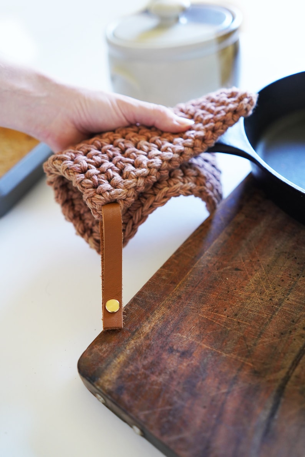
- I need to know which of the spot at [42, 223] and the crocheted pot holder at [144, 167] is farther from the camera.
- the spot at [42, 223]
- Based on this photo, what's the distance between the brown leather strap at [111, 266] and the crocheted pot holder at [144, 167]?
- approx. 78 millimetres
- How much deeper does the spot at [163, 93] sit in the image than the spot at [232, 235]?
- approx. 106 millimetres
- distance camera the brown leather strap at [111, 266]
- approx. 386 millimetres
